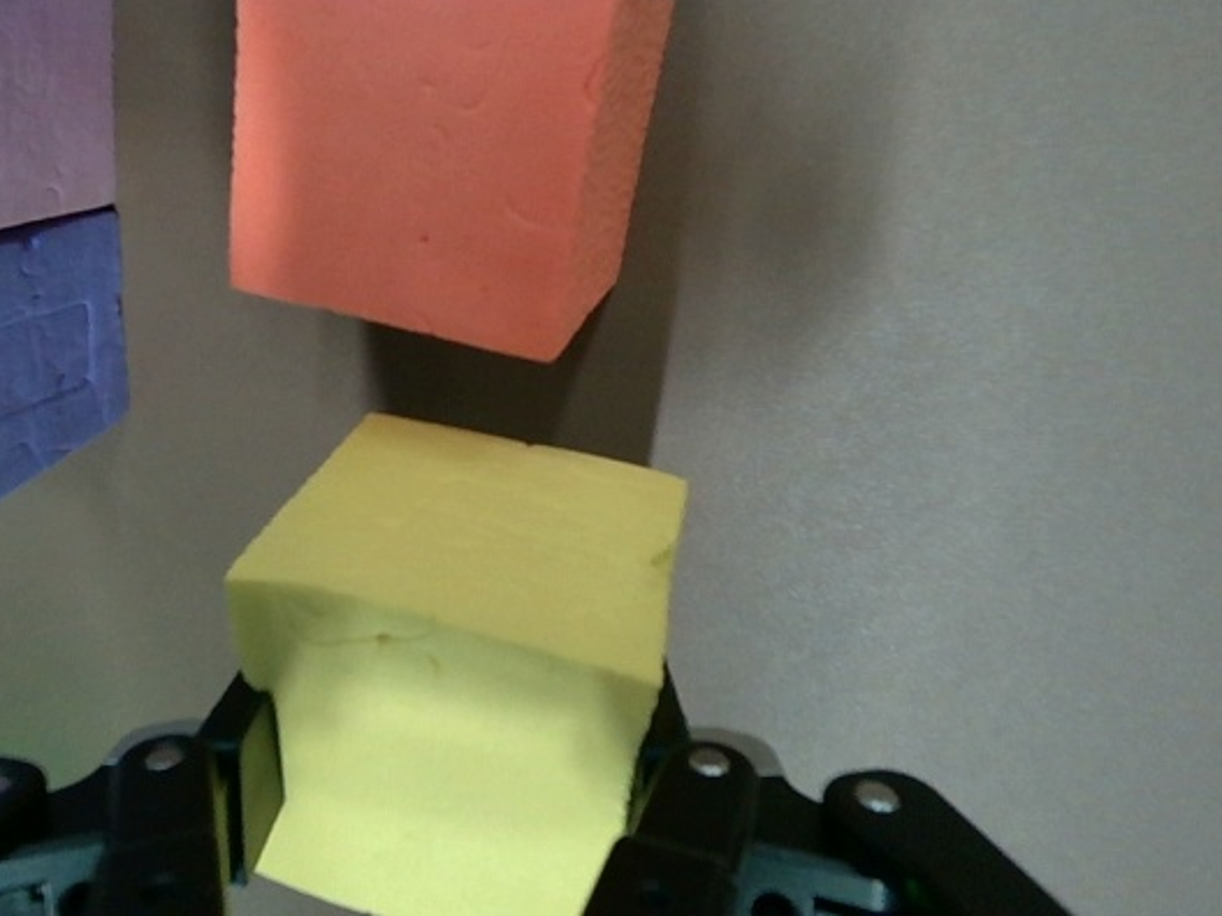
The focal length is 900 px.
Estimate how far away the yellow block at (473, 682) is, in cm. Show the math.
Physical size ≈ 6.0 cm
Edge pixels: (237, 636), (647, 717)
Size in pixels = √((647 - 237)² + (717 - 636)²) = 418 px
Depth = focal length × physical size / size in pixels = 900 × 6.0 / 418 = 12.9 cm
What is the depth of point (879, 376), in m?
0.191
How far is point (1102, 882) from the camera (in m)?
0.216
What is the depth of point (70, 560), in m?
0.274
